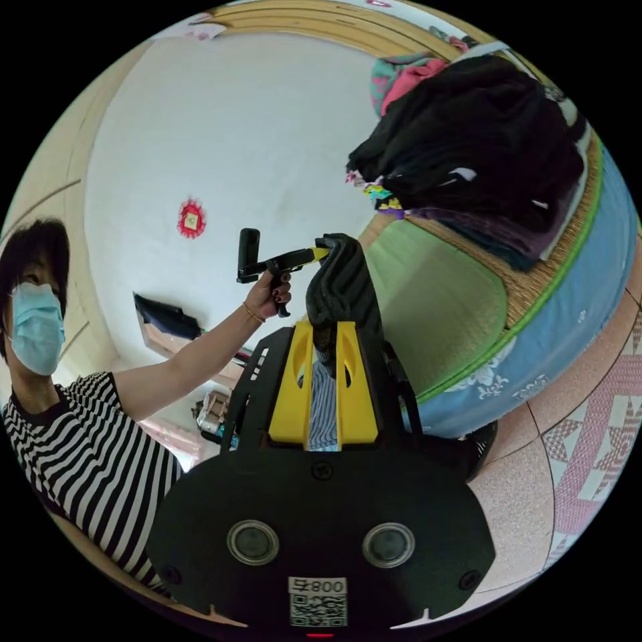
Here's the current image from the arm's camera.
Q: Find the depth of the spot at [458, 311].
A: 0.464 meters, roughly.
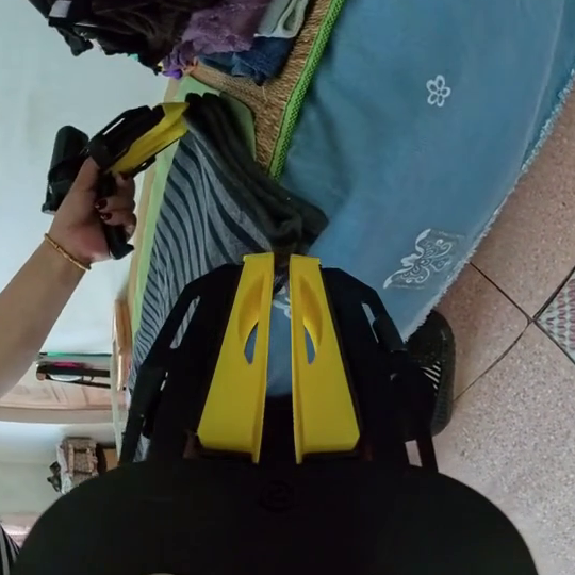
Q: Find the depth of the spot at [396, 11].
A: 0.232 meters, roughly.
